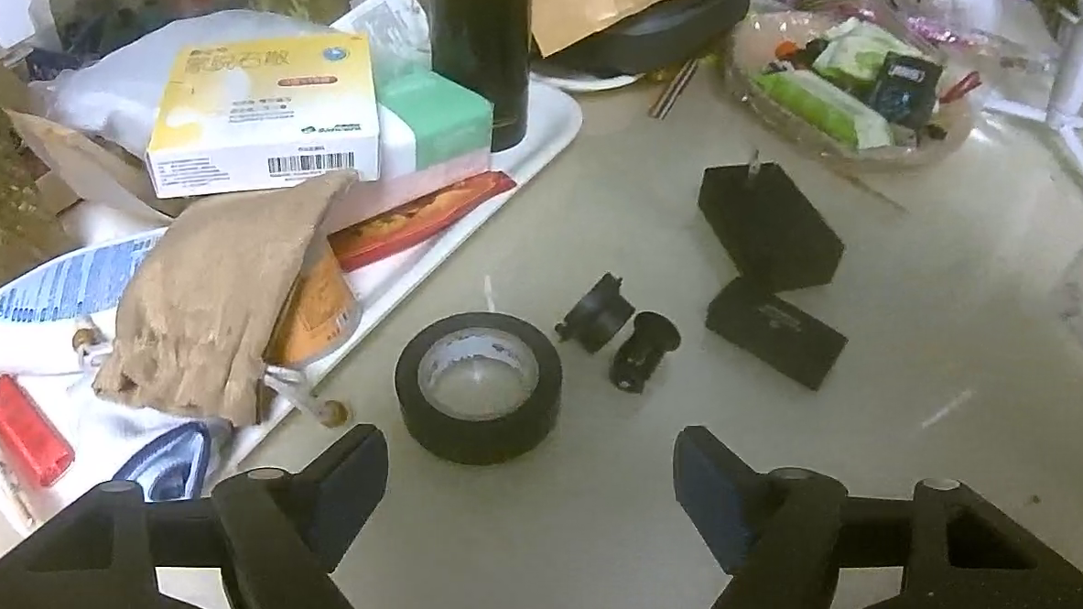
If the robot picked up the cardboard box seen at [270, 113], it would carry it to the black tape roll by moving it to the right in the frame.
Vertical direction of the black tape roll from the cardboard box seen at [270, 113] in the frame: down
